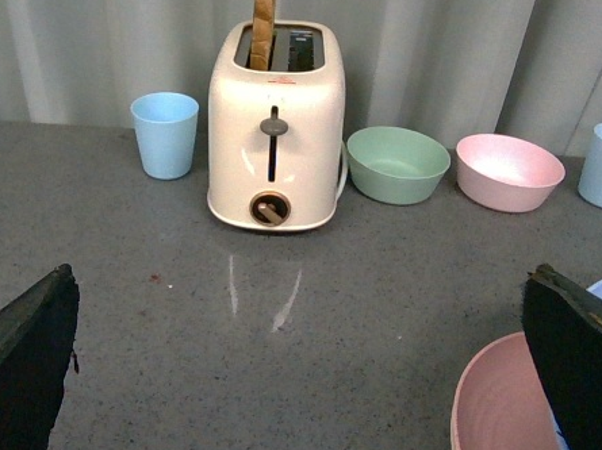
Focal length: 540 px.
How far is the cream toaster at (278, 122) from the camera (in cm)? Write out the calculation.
Actual size: about 12.4 cm
Edge pixels: (208, 121), (342, 123)
Apparent size = sqrt((342 - 208)^2 + (123 - 121)^2) = 134 px
Distance = focal length * actual size / apparent size = 540 * 12.4 / 134 = 50.0 cm
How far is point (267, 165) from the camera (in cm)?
50.1
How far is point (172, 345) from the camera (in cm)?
43.8
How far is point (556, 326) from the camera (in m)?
0.090
